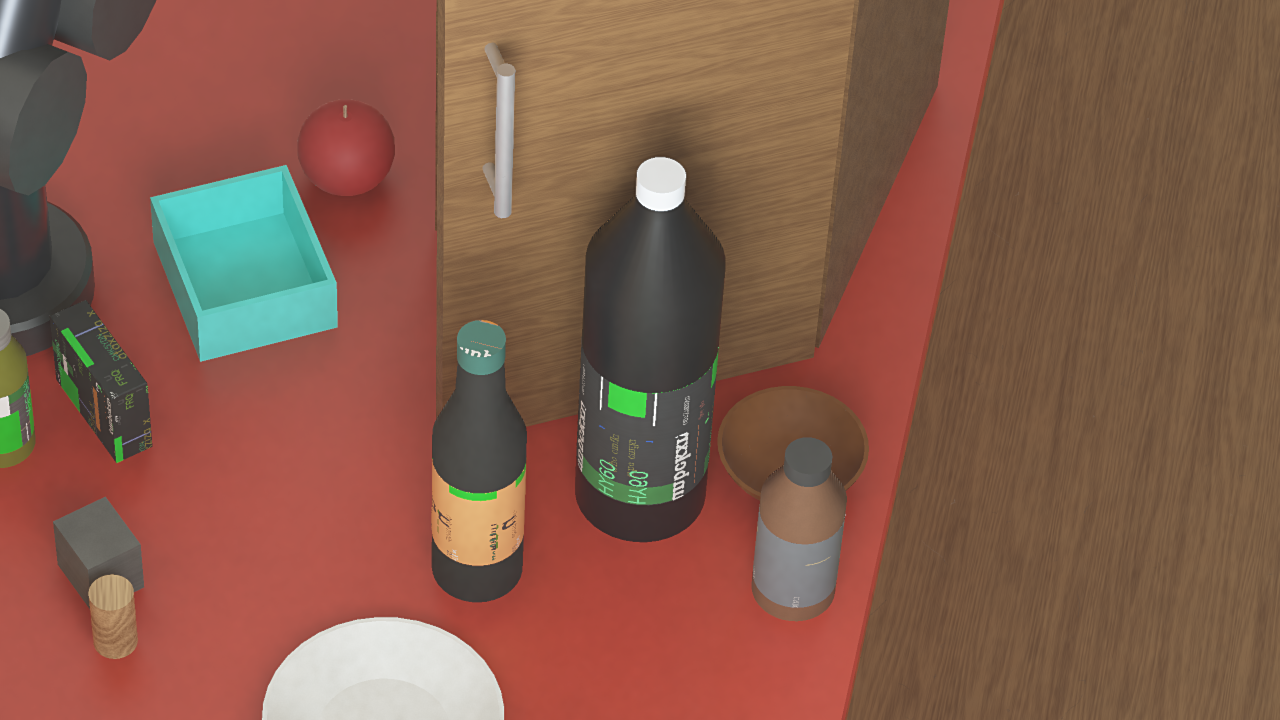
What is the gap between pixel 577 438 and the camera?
270.2 cm

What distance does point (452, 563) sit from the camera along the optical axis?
2661mm

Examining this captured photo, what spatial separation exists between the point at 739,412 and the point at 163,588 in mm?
403

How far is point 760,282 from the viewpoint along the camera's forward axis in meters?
2.746

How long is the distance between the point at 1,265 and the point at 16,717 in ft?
1.083

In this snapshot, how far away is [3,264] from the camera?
9.068 feet

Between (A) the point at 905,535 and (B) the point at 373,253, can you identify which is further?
(A) the point at 905,535

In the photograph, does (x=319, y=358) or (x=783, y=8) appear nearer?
(x=783, y=8)

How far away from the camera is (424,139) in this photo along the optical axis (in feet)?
9.677

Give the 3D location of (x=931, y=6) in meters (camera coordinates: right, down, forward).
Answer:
(0.203, -0.247, 2.867)

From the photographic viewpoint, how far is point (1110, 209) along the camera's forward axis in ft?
13.245

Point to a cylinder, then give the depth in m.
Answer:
(113, 616), 2.610 m

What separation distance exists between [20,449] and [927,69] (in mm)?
702

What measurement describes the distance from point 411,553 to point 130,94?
0.464m

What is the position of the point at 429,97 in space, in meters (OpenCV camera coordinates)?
(-0.152, -0.190, 2.977)

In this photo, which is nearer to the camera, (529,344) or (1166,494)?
(529,344)

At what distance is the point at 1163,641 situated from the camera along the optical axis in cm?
369.9

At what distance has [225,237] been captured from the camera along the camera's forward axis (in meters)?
2.877
